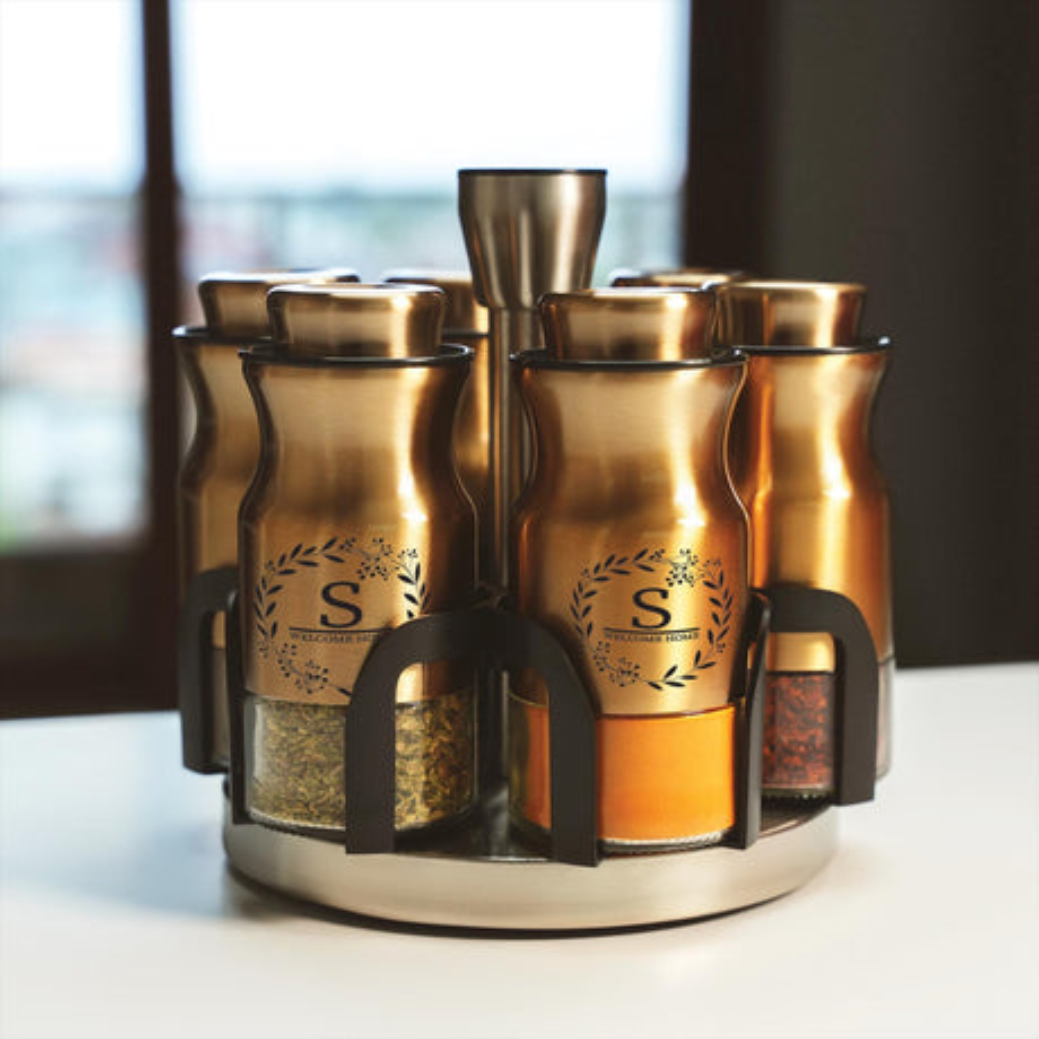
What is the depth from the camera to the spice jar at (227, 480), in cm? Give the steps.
Opposite edges: (346, 268), (211, 774)
Actual size across the view ≈ 12.4 cm
Size in the image = √((346 − 211)² + (774 − 268)²) = 524 px
Focal length ≈ 2760 px
Depth = focal length × actual size / size in the image = 2760 × 12.4 / 524 = 65.3 cm
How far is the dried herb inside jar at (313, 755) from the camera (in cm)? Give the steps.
Opposite edges: (246, 766), (475, 762)
Actual size across the view ≈ 5.0 cm
Size in the image = √((475 − 246)² + (766 − 762)²) = 229 px
Depth = focal length × actual size / size in the image = 2760 × 5.0 / 229 = 60.3 cm
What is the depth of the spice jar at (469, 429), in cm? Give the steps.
Opposite edges: (388, 274), (485, 580)
Actual size across the view ≈ 8.0 cm
Size in the image = √((485 − 388)² + (580 − 274)²) = 321 px
Depth = focal length × actual size / size in the image = 2760 × 8.0 / 321 = 68.8 cm
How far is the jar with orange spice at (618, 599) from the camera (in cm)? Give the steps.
Opposite edges: (635, 288), (625, 847)
Actual size across the view ≈ 11.8 cm
Size in the image = √((635 − 625)² + (847 − 288)²) = 559 px
Depth = focal length × actual size / size in the image = 2760 × 11.8 / 559 = 58.3 cm
